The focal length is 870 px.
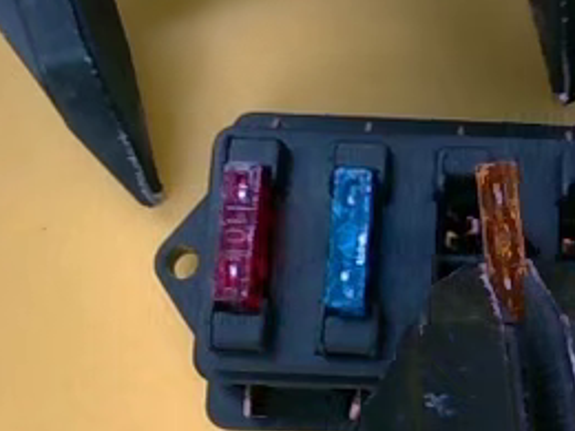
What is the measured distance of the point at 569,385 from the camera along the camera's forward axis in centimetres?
6.7

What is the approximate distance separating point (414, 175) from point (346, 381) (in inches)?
1.25

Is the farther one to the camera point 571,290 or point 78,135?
point 78,135

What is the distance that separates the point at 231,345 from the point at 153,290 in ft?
0.095

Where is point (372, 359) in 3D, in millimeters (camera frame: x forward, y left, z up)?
(124, -12, -21)

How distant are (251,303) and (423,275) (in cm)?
2.5

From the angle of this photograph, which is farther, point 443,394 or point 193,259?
point 193,259

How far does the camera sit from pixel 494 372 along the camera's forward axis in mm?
70

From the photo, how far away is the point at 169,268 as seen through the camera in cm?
14.4

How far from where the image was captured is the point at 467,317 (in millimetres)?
78

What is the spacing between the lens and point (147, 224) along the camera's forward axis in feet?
0.500

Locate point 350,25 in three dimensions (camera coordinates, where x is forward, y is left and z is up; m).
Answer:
(0.157, -0.012, 0.034)

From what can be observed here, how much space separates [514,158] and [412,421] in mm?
70

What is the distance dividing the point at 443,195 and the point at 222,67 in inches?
2.08

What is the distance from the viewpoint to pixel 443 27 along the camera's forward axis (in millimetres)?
155

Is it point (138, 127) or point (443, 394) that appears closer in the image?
point (443, 394)

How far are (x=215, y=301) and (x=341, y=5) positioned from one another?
6.3cm

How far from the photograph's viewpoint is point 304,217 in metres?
0.131

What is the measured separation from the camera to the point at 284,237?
0.131 m

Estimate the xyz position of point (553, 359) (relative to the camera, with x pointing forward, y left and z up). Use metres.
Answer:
(0.072, -0.023, -0.012)

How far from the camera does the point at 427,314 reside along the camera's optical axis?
0.258 feet
